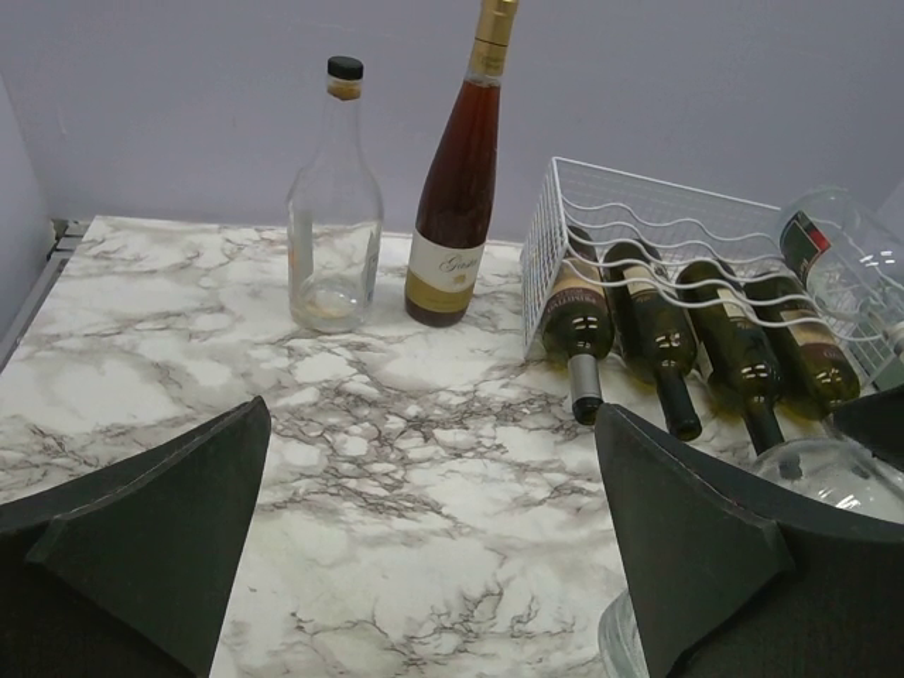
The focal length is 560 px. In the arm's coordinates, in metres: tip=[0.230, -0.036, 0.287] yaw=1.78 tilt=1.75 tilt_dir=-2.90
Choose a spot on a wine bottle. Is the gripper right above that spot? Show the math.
Wine bottle: at (459, 187)
Spot straight below the gripper: below the image
Gap right in the image ≈ 0.030 m
Gap up in the image ≈ 0.387 m
Image right, in the arm's axes = (cos(yaw), sin(yaw)) = (cos(1.78), sin(1.78)) = (-0.208, 0.978)
Image up, in the arm's axes = (-sin(yaw), cos(yaw)) = (-0.978, -0.208)
Move = gap right · image right + gap up · image up = 0.030 · (-0.208, 0.978) + 0.387 · (-0.978, -0.208) = (-0.385, -0.051) m
Target = tip + move = (0.230, -0.036) + (-0.385, -0.051) = (-0.155, -0.087) m
Distance to move = √((-0.385)² + (-0.051)²) = 0.388 m
Lined up (within 0.02 m)? 0.388 ≥ 0.02, so no
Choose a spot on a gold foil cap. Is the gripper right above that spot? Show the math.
Gold foil cap: at (482, 57)
Spot straight below the gripper: below the image
Gap right in the image ≈ 0.029 m
Gap up in the image ≈ 0.401 m
Image right, in the arm's axes = (cos(yaw), sin(yaw)) = (cos(1.78), sin(1.78)) = (-0.208, 0.978)
Image up, in the arm's axes = (-sin(yaw), cos(yaw)) = (-0.978, -0.208)
Move = gap right · image right + gap up · image up = 0.029 · (-0.208, 0.978) + 0.401 · (-0.978, -0.208) = (-0.398, -0.055) m
Target = tip + move = (0.230, -0.036) + (-0.398, -0.055) = (-0.168, -0.091) m
Distance to move = √((-0.398)² + (-0.055)²) = 0.402 m
Lined up (within 0.02 m)? 0.402 ≥ 0.02, so no
